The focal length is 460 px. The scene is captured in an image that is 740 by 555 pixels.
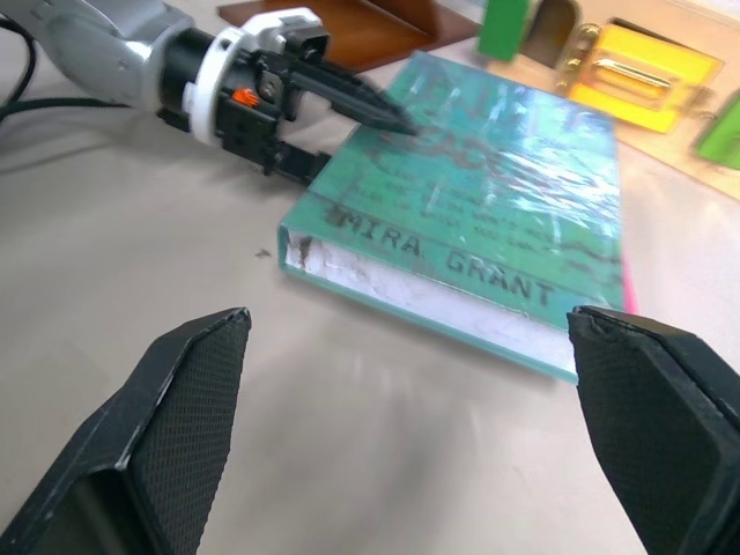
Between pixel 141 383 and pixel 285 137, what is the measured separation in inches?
11.16

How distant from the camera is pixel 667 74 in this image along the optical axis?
37.2 centimetres

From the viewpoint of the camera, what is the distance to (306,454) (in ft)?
0.611

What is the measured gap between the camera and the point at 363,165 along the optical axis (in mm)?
242

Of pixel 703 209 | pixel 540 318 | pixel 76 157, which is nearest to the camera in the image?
pixel 540 318

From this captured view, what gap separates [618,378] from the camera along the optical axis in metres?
0.080

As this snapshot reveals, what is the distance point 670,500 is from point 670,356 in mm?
21

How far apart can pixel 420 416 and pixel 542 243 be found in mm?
101

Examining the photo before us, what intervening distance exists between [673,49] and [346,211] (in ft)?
1.092

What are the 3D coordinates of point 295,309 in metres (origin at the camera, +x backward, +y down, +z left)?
(-0.232, 0.016, 0.035)

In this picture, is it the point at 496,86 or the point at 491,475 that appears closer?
the point at 491,475

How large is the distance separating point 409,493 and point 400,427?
2.8 cm

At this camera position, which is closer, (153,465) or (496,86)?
(153,465)

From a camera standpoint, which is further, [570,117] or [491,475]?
[570,117]

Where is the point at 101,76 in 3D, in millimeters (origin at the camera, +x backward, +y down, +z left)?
(-240, -106, 139)

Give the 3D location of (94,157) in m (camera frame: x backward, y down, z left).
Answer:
(-0.274, -0.072, 0.163)

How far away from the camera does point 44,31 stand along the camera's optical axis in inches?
9.09

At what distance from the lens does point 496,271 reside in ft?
0.672

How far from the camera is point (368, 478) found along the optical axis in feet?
0.615

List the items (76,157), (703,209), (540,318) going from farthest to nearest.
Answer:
(703,209) → (76,157) → (540,318)

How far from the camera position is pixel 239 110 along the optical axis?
0.783ft

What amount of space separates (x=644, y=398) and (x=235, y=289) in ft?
0.640

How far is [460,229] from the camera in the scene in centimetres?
21.9
